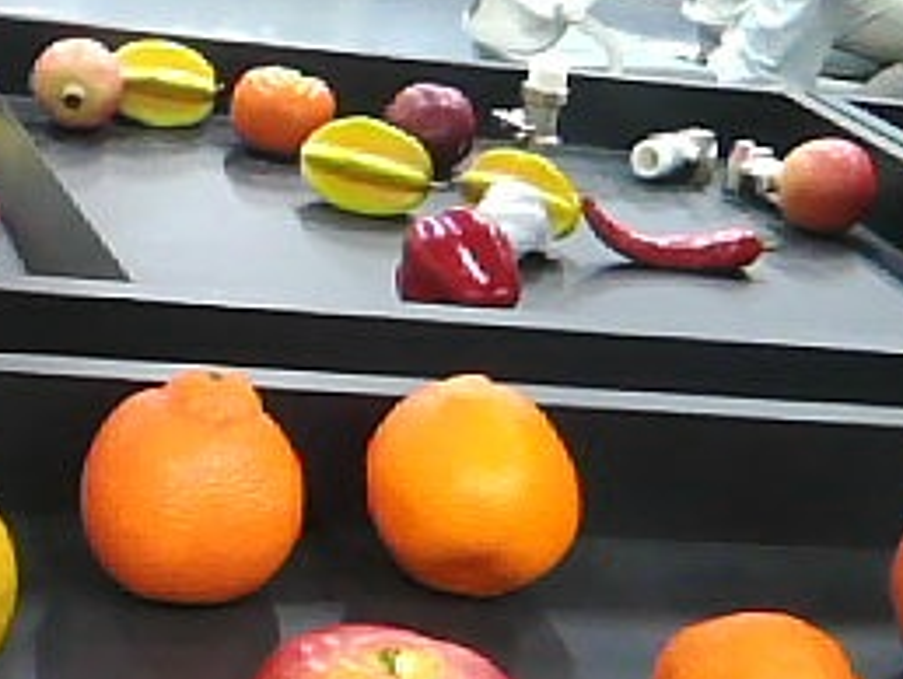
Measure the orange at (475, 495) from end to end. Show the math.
True span ≈ 9.7 cm
Endpoints: (421, 386), (521, 587)
Apparent span = √((521 − 421)² + (587 − 386)²) = 225 px
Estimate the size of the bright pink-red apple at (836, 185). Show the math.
True span ≈ 7.7 cm
Endpoints: (778, 185), (876, 185)
Apparent span = 876 − 778 = 98 px
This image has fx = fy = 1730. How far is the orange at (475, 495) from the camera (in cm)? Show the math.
Depth = focal length × true span ÷ apparent span = 1730 × 9.7 ÷ 225 = 74.6 cm
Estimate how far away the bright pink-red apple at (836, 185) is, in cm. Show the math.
Depth = focal length × true span ÷ apparent span = 1730 × 7.7 ÷ 98 = 135.9 cm
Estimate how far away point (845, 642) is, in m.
0.783
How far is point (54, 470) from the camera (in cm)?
78.1
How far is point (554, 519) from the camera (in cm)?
74.6
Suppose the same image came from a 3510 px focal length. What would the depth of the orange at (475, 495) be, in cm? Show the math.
Depth = focal length × true span ÷ apparent span = 3510 × 9.7 ÷ 225 = 151.3 cm
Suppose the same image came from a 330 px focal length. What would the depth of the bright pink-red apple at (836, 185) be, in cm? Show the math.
Depth = focal length × true span ÷ apparent span = 330 × 7.7 ÷ 98 = 25.9 cm
